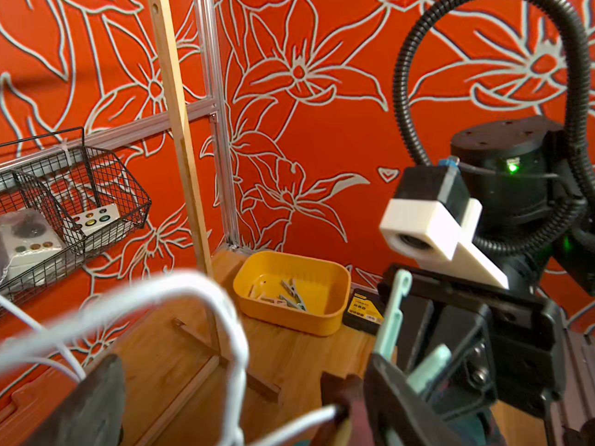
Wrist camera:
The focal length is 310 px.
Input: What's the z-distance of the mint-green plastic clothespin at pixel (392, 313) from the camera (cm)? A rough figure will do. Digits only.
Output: 20
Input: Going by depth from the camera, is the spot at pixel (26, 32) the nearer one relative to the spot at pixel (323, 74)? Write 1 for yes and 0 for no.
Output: 1
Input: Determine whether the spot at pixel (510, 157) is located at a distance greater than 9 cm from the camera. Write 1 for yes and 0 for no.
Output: 1
